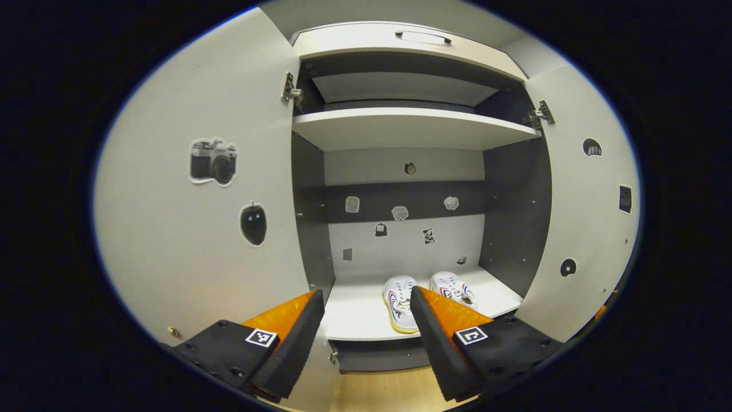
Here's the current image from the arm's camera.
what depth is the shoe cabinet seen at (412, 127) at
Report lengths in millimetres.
326 mm.
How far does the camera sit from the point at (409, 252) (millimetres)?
569 mm.
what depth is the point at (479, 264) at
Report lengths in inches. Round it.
22 in.
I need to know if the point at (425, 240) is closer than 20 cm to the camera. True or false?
False.
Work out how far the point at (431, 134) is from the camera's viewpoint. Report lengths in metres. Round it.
0.37 m.
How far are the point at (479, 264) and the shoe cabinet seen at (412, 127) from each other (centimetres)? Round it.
58 cm.
